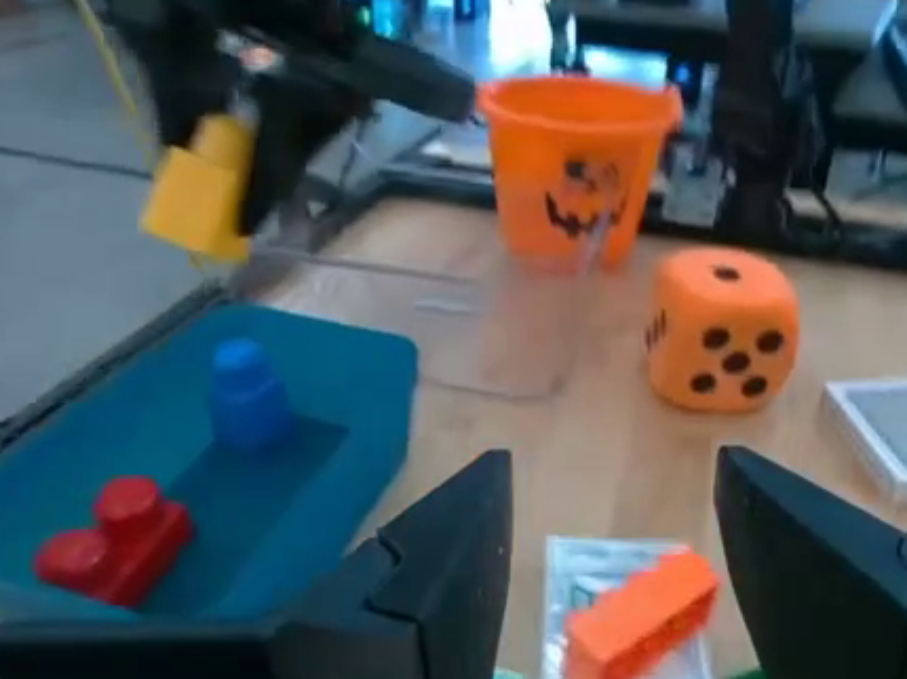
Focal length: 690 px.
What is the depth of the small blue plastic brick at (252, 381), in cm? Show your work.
Physical span ≈ 6.0 cm
Opposite edges: (252, 340), (252, 448)
Span in pixels = 448 − 340 = 108 px
Distance = focal length × physical span ÷ span in pixels = 690 × 6.0 ÷ 108 = 38.3 cm
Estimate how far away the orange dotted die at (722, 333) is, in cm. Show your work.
Physical span ≈ 10.2 cm
Opposite edges: (722, 249), (722, 410)
Span in pixels = 410 − 249 = 161 px
Distance = focal length × physical span ÷ span in pixels = 690 × 10.2 ÷ 161 = 43.7 cm
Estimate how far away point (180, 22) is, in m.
0.267
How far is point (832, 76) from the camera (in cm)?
95.2
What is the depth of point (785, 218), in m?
0.639
